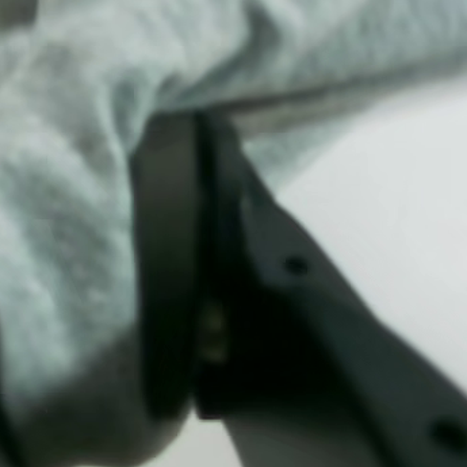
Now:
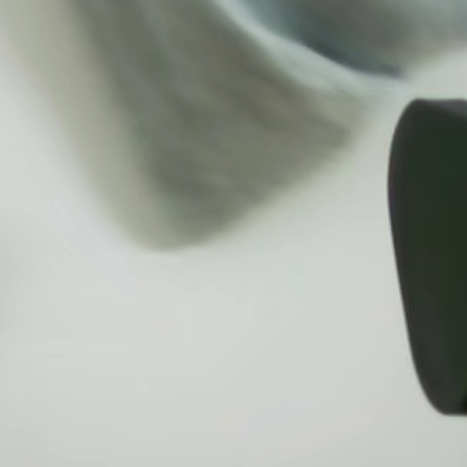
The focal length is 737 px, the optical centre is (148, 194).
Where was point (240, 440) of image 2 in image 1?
out of view
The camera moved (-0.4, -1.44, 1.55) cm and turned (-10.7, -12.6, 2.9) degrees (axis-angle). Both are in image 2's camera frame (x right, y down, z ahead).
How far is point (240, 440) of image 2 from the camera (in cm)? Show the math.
Match in image 1: out of view, so can't triangulate
Depth: about 22.1 cm
